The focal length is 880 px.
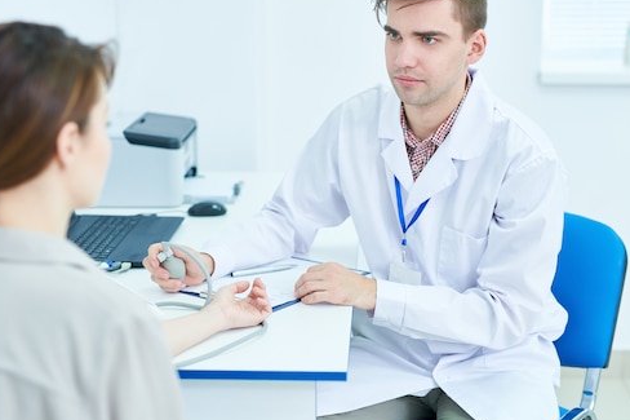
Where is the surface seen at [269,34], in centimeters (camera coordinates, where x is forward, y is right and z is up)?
(296, -15, 59)

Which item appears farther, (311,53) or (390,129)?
(311,53)

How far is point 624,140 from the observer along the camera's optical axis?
2940 millimetres

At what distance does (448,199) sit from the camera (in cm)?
176

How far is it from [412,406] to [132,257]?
2.10 ft

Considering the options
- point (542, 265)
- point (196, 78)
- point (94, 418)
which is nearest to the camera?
point (94, 418)

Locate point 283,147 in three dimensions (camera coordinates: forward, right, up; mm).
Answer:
(3058, -109, 214)

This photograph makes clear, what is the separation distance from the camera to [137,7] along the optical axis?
275cm

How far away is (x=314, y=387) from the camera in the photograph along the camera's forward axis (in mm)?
1394

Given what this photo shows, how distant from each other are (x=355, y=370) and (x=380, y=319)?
0.14 metres

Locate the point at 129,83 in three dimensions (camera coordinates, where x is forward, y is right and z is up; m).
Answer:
(2.79, -0.59, 0.40)

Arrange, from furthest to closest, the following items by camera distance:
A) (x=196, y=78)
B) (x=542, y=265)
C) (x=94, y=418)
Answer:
(x=196, y=78), (x=542, y=265), (x=94, y=418)

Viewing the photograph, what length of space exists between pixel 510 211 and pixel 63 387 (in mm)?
1014

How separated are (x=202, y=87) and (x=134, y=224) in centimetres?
83

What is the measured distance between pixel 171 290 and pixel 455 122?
25.5 inches

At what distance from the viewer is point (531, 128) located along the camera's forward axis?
175 centimetres

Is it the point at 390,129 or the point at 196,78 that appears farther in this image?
the point at 196,78

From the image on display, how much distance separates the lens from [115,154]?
2.27 meters

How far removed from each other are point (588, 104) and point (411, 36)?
135 centimetres

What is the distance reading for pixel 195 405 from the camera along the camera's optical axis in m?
1.41

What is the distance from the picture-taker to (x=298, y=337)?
1462 millimetres

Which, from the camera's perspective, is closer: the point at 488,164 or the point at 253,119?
the point at 488,164

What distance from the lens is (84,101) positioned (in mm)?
968
